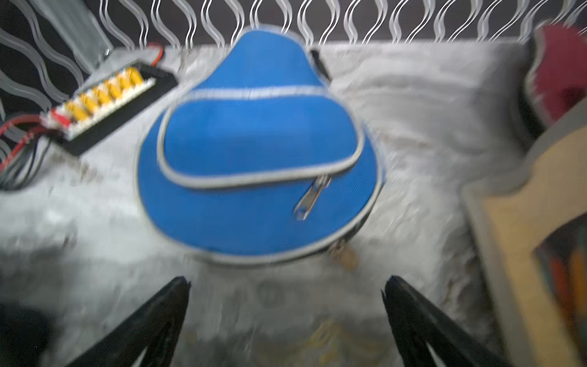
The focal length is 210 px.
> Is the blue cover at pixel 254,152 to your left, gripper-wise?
Yes.
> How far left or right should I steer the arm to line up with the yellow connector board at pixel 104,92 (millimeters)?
Left: 207 millimeters.
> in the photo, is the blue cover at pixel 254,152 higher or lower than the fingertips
Higher.
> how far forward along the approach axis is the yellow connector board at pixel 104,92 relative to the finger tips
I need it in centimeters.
18.1 centimeters.
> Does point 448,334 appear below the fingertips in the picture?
Yes.
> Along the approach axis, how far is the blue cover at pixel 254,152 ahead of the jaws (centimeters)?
6.9 centimeters.
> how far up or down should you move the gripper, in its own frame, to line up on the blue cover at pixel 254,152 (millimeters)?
Up: 38 millimeters.
